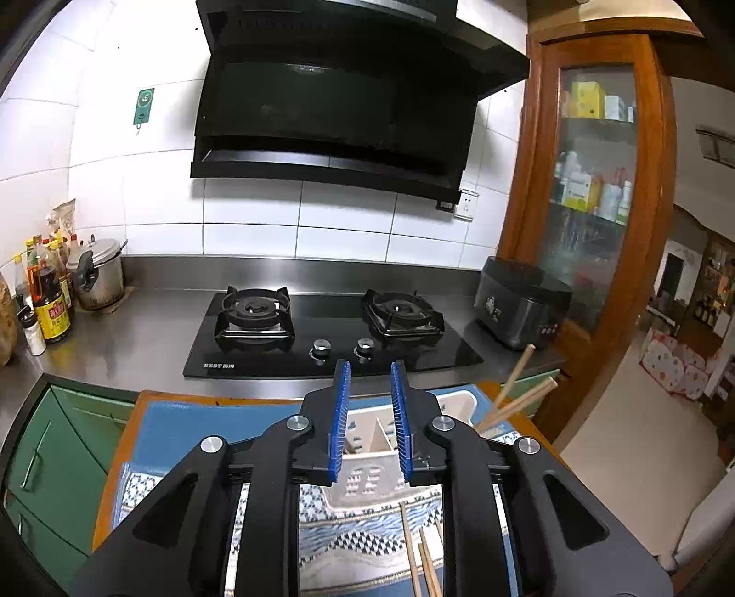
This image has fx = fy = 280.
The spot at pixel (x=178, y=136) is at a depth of 64.0 cm.
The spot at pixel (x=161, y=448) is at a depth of 29.9 cm.
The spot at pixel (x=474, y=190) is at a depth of 101.5 cm.
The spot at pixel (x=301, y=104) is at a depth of 64.9 cm.
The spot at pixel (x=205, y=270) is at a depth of 83.0 cm.
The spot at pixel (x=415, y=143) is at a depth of 79.1 cm.
